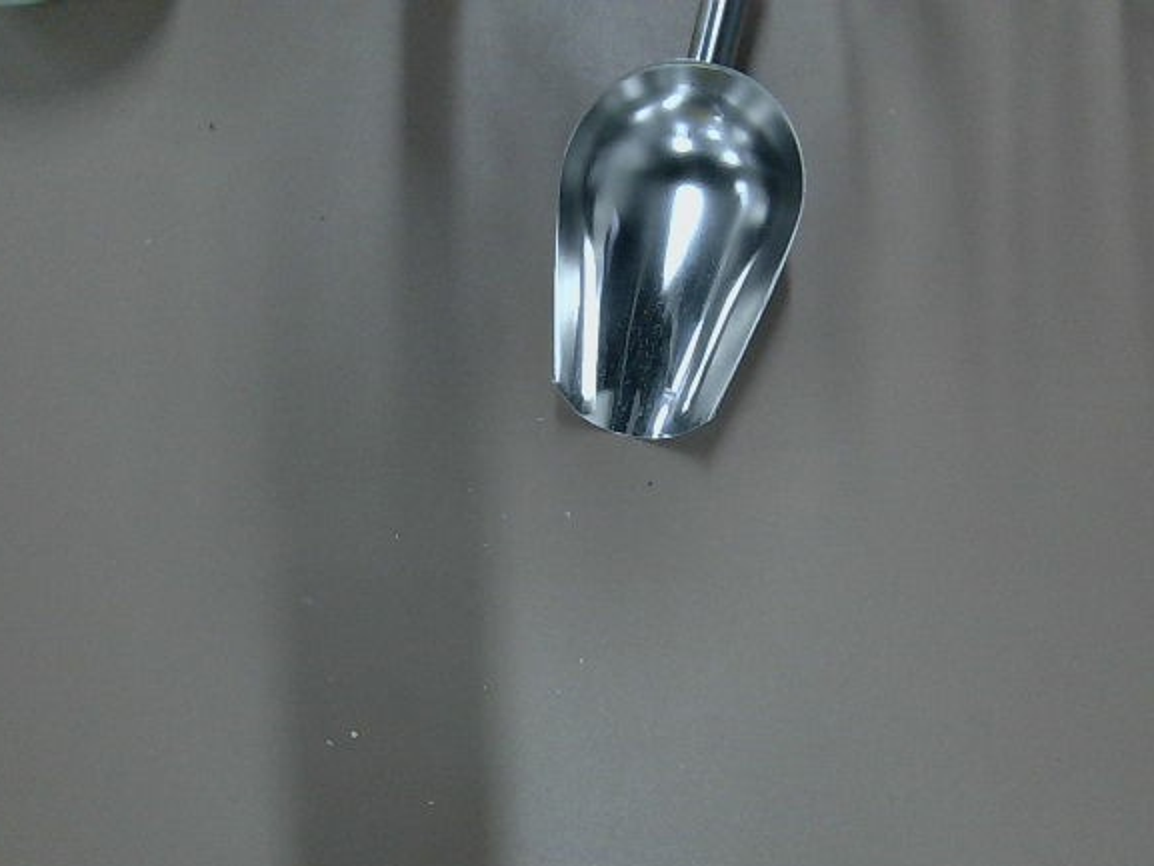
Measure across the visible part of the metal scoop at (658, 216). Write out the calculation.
True size ≈ 9.4 cm
Opposite edges: (561, 209), (794, 227)
Apparent size = √((794 - 561)² + (227 - 209)²) = 234 px
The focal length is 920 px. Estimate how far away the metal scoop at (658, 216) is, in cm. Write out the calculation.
Distance from the camera = focal length × true size / apparent size = 920 × 9.4 / 234 = 37.0 cm
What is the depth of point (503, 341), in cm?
40.4
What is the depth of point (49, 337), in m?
0.409
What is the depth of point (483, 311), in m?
0.405
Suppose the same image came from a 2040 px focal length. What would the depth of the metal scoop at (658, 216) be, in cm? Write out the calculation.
Distance from the camera = focal length × true size / apparent size = 2040 × 9.4 / 234 = 81.9 cm
